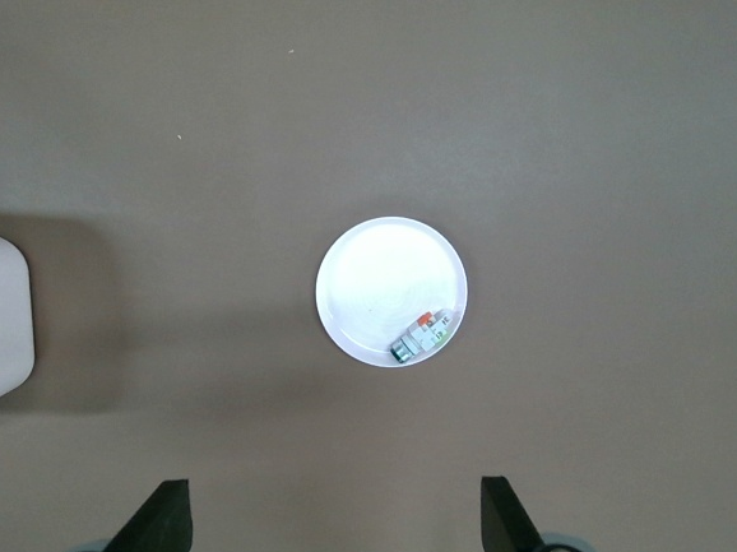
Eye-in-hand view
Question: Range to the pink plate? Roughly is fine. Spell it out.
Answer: Twenty-four inches

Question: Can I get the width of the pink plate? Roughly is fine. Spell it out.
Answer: Seven inches

